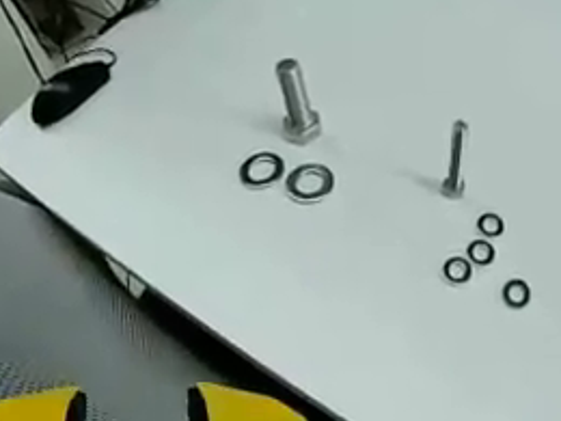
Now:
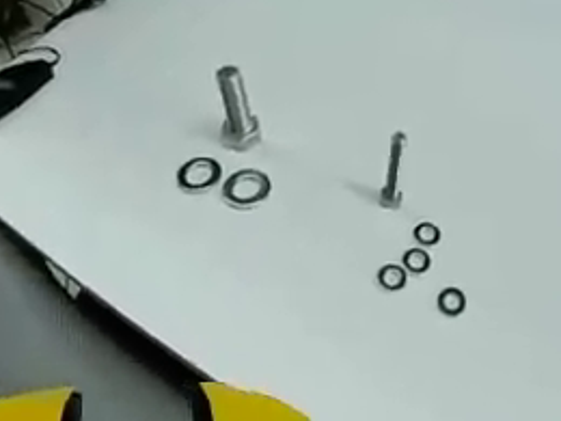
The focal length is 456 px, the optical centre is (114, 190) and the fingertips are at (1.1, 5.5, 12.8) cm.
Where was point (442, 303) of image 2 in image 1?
[507, 295]
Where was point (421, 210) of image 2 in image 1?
[484, 201]
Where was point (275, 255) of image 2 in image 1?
[337, 251]
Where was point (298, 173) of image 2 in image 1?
[360, 166]
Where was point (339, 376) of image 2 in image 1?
[404, 373]
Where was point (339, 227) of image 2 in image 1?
[402, 220]
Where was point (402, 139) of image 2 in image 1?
[463, 127]
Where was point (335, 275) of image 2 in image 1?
[398, 270]
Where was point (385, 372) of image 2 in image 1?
[449, 368]
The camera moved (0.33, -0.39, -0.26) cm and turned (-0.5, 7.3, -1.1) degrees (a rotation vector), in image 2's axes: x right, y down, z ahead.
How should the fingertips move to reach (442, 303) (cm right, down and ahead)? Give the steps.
In image 1: (507, 295)
Lens distortion: too large to triangulate
Estimated depth ≈ 21.8 cm
Right of the camera ≈ 19.9 cm
Down from the camera ≈ 6.8 cm
From the fingertips = (right, down, depth) - fingertips = (19.9, 6.8, 21.8) - (1.1, 5.5, 12.8) = (18.8, 1.3, 9.0) cm
Between the fingers? no
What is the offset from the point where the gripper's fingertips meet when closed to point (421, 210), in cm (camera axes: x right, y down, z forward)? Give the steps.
In image 1: (484, 201)
Lens distortion: too large to triangulate
Estimated depth ≈ 26.2 cm
Right of the camera ≈ 21.1 cm
Down from the camera ≈ 1.4 cm
From the fingertips = (right, down, depth) - fingertips = (21.1, 1.4, 26.2) - (1.1, 5.5, 12.8) = (20.0, -4.1, 13.4) cm
Between the fingers? no
